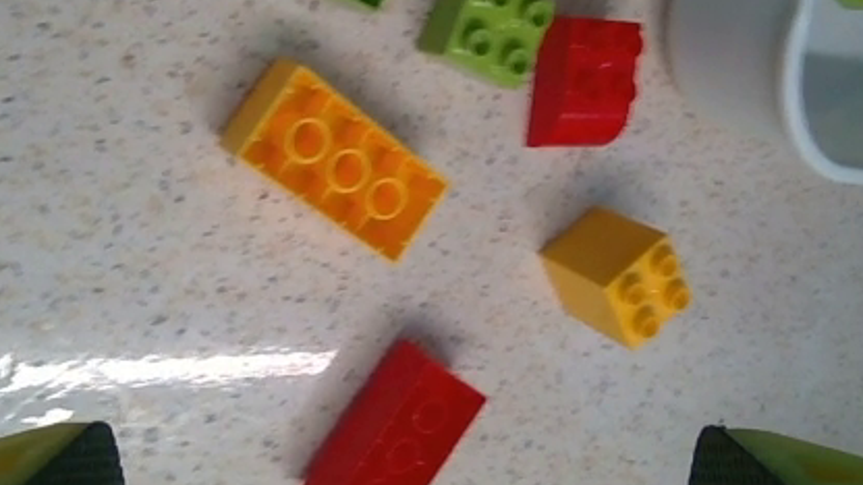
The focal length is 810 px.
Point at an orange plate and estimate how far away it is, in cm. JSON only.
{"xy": [335, 156], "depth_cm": 23.3}
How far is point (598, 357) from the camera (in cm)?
33.4
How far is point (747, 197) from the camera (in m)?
0.356
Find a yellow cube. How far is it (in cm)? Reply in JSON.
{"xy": [619, 278], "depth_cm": 27.6}
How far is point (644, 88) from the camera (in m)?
0.314
